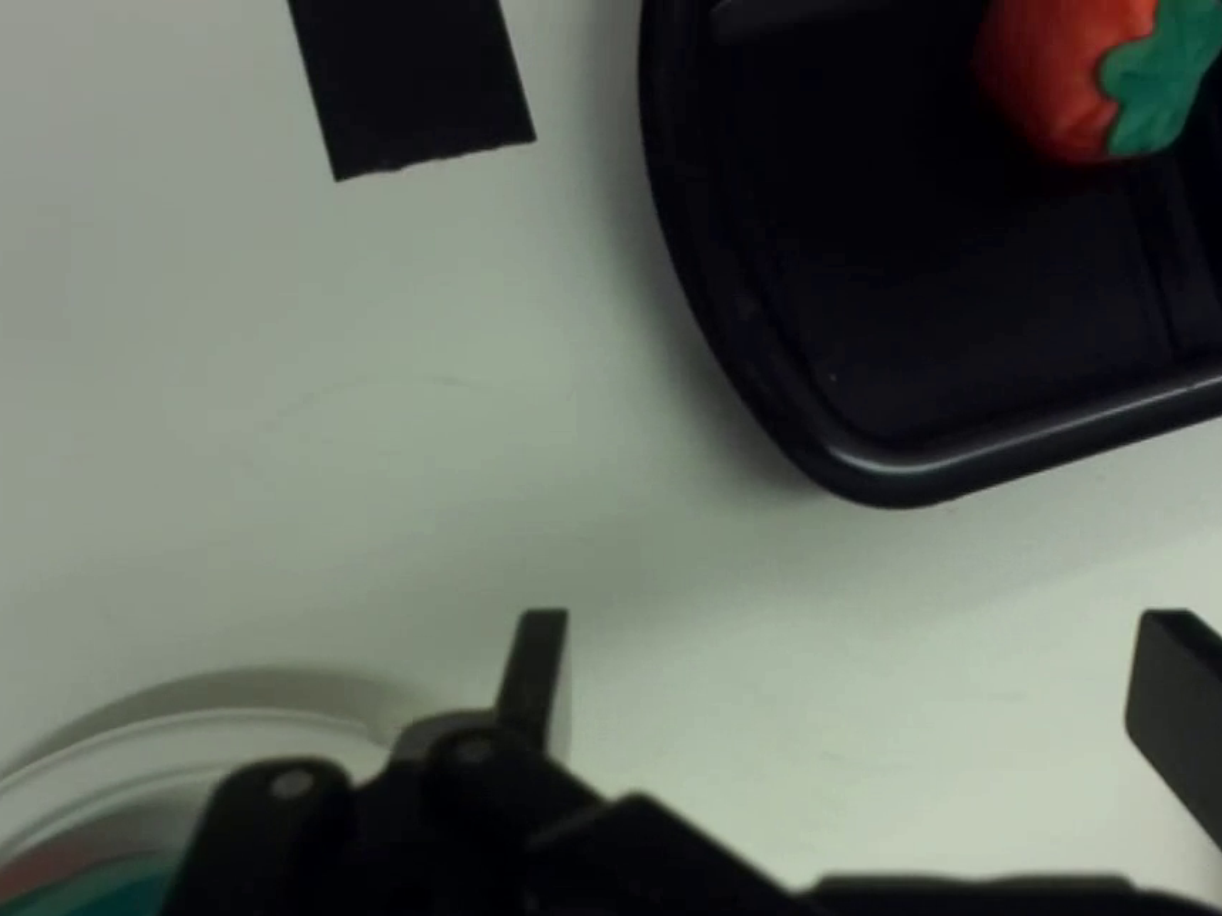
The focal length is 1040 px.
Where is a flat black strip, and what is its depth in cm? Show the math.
Location: (420, 87)
Edge pixels: (310, 92), (512, 50)
Apparent span = sqrt((512 - 310)^2 + (92 - 50)^2) = 206 px
Actual span ≈ 5.0 cm
Distance = focal length * actual span / apparent span = 1040 * 5.0 / 206 = 25.2 cm
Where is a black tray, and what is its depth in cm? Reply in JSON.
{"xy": [1012, 460], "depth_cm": 24.3}
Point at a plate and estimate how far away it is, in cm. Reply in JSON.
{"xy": [84, 768], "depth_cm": 22.8}
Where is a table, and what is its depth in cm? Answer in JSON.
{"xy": [155, 356], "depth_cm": 24.3}
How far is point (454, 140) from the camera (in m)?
0.257
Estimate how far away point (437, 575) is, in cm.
25.1
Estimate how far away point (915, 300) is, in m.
0.271
